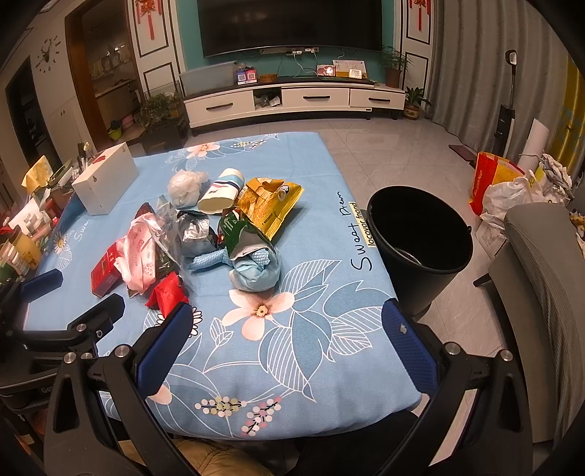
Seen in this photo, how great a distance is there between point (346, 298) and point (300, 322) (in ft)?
0.220

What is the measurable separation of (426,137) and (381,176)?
1.002m

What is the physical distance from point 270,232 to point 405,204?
29.9 cm

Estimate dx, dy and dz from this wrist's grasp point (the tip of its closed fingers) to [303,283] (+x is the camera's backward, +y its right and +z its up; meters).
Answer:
(-0.166, 0.017, -0.025)

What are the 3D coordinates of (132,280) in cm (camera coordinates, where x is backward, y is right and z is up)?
(-24.9, -21.5, -5.9)

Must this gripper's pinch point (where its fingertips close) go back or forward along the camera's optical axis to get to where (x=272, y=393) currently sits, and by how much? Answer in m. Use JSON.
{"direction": "forward", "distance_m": 0.074}

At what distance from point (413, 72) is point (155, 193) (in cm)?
260.4

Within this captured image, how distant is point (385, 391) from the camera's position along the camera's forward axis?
19.3 centimetres

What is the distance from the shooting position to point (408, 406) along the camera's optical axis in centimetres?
17.5

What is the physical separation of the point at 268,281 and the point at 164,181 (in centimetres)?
42.6

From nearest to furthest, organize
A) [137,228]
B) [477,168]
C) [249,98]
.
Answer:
[137,228], [477,168], [249,98]

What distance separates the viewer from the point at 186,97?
1.500 m

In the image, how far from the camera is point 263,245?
10.24 inches

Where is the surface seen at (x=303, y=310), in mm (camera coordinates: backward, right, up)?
(-271, 17, -91)

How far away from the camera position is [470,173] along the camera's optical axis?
48.70 inches

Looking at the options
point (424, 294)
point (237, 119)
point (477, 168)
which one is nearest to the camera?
point (424, 294)

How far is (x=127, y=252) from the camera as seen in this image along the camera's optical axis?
261 millimetres

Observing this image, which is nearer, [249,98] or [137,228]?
[137,228]

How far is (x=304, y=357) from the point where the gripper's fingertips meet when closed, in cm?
14.3

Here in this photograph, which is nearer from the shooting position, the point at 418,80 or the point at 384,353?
the point at 384,353

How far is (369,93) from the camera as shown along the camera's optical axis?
1.622 metres

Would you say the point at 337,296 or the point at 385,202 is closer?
the point at 337,296

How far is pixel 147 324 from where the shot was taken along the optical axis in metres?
0.255

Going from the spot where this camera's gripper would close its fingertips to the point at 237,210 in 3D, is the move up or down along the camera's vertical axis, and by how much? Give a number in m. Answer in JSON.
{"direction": "up", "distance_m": 0.073}

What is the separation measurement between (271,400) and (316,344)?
0.085 metres

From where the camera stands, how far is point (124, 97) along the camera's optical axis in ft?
7.455

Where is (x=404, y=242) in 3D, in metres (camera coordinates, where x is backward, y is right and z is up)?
(-0.480, 0.270, -0.012)
